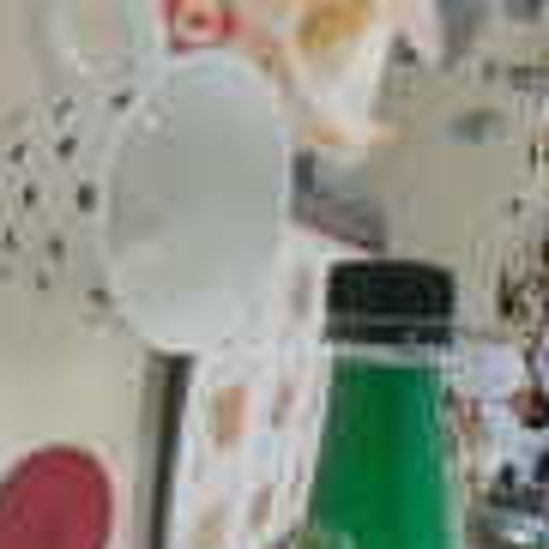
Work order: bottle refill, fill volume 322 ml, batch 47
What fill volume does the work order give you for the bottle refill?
322 ml
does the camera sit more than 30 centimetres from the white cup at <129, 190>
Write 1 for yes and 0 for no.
0
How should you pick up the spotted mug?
Grip it gently by its handle or around its body, as it may be breakable.
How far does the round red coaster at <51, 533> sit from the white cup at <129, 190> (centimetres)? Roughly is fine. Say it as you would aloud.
Fifteen centimetres
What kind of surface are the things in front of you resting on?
They seem to be on a pale, cream-coloured surface, with a dark-edged tray or board printed with food pictures on it.
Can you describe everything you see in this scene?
A white mug with dark spots is tipped so its open mouth faces the camera, and a green bottle with a black cap stands out in front. Behind them is a sheet with rows of food pictures, with a crumpled orange and white wrapper or packet near the top. A round dark red object lies at the lower left, and the right side is a blurry, cluttered background.
